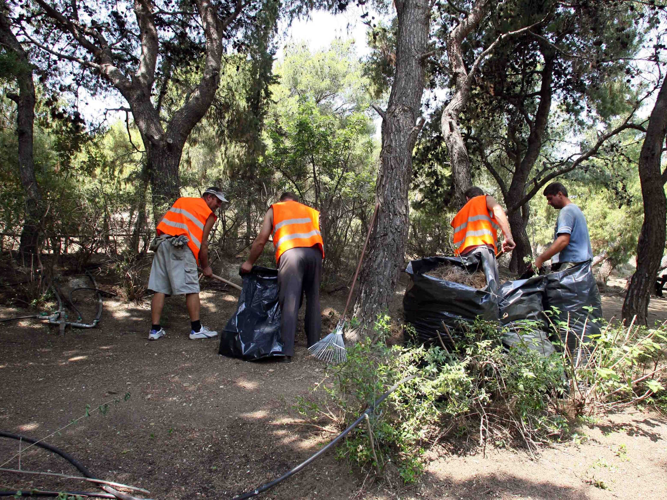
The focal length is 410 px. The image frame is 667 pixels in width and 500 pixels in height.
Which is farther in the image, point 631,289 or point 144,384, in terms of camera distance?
point 631,289

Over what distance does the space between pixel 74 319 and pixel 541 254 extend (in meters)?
4.52

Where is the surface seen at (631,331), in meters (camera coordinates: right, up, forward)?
(2.42, -0.66, 3.25)

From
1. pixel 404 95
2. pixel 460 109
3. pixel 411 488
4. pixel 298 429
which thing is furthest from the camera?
pixel 460 109

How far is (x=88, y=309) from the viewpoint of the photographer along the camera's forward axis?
4581 mm

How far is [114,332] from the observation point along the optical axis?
4.20 meters

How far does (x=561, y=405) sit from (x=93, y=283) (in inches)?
190

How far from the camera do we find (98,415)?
250 centimetres

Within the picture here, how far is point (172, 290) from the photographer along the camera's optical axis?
405 cm

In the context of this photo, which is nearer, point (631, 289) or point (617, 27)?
point (631, 289)

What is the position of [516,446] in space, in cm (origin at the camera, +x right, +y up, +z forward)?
(100, -107, 220)

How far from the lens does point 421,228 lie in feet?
23.7

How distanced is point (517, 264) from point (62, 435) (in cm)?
902

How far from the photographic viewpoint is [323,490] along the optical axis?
1.85 meters

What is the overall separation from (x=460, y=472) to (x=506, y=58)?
325 inches

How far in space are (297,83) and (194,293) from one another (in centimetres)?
1710

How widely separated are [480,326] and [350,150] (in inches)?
163

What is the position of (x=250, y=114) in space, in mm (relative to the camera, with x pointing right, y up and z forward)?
(-1558, 2560, 7825)

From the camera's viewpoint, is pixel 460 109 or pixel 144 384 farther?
pixel 460 109

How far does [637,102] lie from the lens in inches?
289

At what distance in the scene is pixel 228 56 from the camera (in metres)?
8.36

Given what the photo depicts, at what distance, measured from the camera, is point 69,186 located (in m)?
4.87

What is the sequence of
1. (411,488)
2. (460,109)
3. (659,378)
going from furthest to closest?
(460,109) → (659,378) → (411,488)
